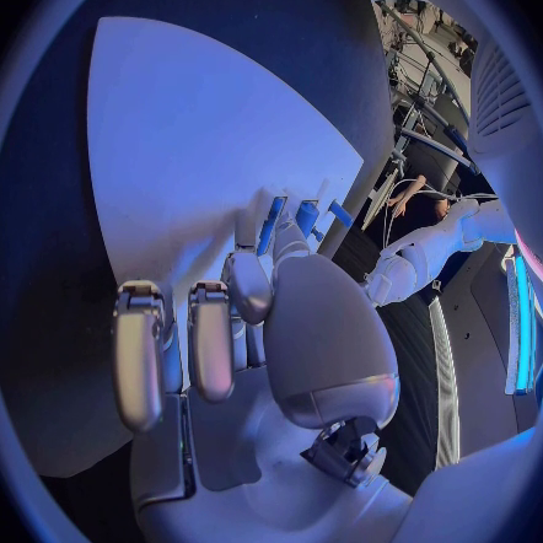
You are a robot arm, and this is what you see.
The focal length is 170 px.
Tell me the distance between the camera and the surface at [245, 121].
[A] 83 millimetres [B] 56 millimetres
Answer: A
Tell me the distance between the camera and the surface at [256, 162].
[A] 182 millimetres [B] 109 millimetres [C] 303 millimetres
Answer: B
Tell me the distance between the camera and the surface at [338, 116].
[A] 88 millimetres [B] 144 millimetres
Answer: B
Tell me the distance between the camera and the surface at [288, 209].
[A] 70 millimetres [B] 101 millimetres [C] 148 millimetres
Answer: C
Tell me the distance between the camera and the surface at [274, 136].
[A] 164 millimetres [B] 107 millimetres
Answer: B
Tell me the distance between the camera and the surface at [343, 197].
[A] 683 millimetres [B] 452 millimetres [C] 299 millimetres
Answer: C
